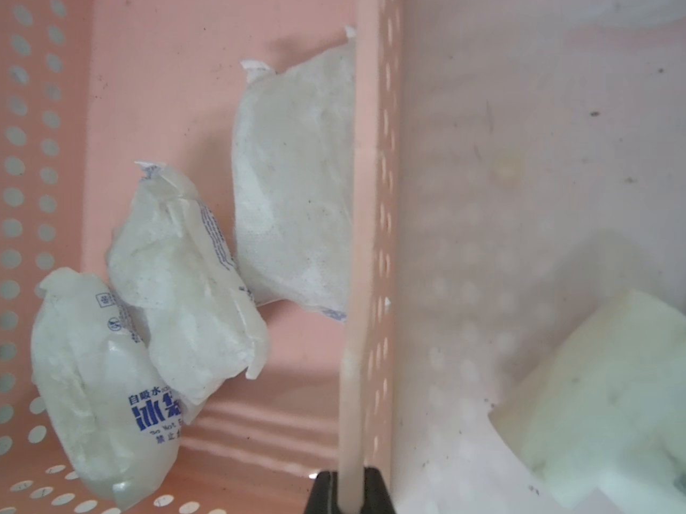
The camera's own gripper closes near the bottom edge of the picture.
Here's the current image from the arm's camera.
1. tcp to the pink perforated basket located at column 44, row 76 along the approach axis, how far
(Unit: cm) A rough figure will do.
16 cm
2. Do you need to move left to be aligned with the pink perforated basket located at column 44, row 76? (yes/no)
yes
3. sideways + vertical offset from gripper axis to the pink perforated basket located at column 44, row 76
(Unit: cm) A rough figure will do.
17 cm to the left, then 10 cm up
